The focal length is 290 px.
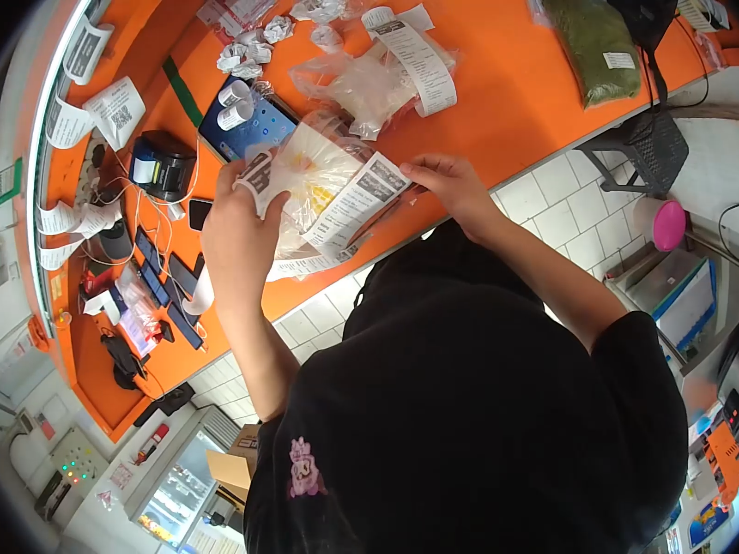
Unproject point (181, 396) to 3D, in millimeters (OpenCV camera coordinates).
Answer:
(-1962, 1226, 2271)

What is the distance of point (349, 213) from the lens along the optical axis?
0.333 meters

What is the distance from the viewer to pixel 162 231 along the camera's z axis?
614mm

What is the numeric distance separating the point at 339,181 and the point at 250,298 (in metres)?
0.164

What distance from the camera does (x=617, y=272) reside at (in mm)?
1049

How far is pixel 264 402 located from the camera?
1.017 feet

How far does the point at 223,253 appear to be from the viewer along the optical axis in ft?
0.751

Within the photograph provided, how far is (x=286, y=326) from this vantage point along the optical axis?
1.618 metres

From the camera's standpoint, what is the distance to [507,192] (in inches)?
43.27

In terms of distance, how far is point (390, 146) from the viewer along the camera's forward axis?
0.387 metres

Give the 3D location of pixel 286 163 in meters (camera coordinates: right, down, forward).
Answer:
(-0.095, -0.127, 0.292)

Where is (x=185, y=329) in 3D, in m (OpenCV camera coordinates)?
(-0.576, 0.162, 0.742)

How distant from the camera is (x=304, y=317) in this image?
5.257 feet
